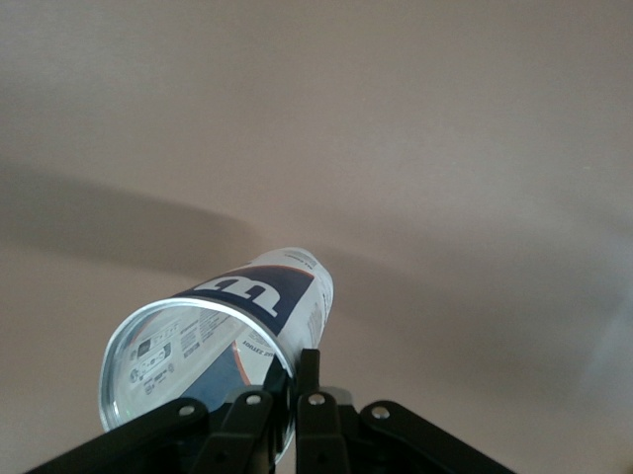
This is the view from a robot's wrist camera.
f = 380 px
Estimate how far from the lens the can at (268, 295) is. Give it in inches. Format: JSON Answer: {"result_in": 6.3}
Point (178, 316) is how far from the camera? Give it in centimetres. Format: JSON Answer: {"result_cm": 19.8}
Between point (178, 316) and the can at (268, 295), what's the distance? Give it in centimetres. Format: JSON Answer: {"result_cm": 6.6}
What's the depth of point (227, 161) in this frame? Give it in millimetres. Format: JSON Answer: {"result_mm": 406}
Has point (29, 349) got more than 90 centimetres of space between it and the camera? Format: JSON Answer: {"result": false}
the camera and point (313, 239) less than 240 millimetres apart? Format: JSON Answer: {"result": false}
